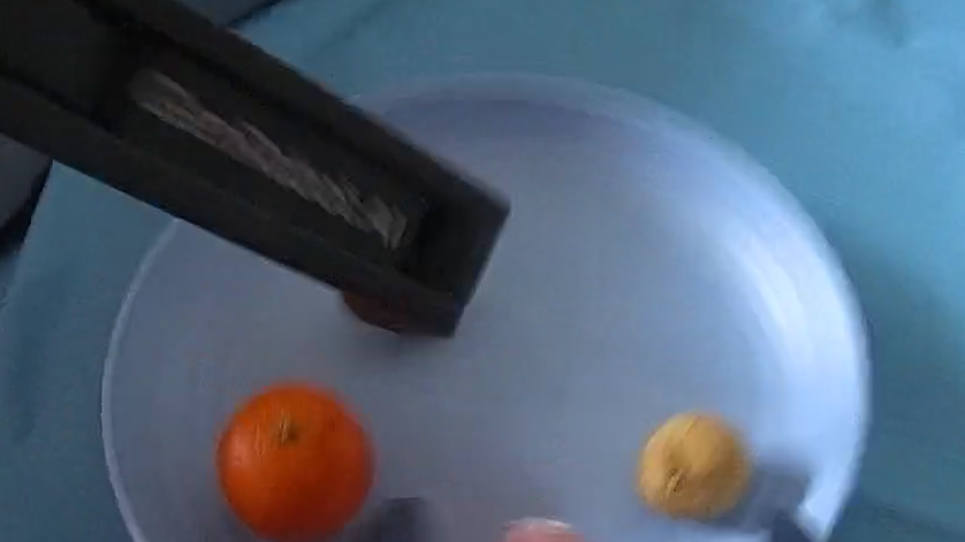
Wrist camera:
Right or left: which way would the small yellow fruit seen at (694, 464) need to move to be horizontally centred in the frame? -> left
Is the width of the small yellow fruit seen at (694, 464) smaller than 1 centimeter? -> no
